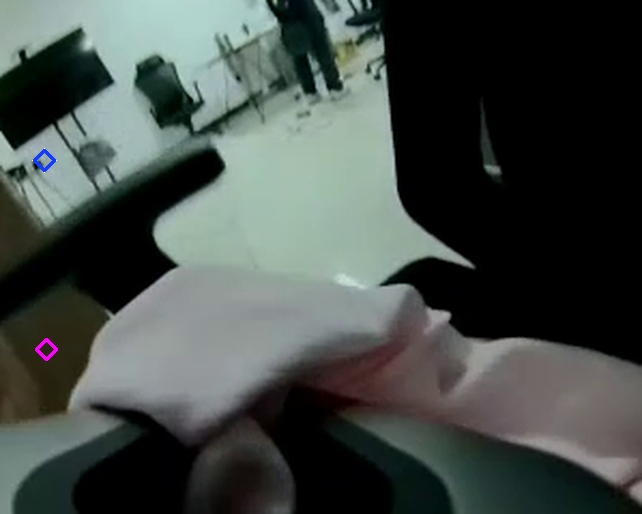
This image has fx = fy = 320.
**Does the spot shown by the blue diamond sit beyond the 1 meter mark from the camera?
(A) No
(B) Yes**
B

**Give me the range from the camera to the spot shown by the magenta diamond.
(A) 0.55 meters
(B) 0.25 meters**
A

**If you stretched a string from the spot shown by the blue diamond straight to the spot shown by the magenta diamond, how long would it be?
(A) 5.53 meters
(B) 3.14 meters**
B

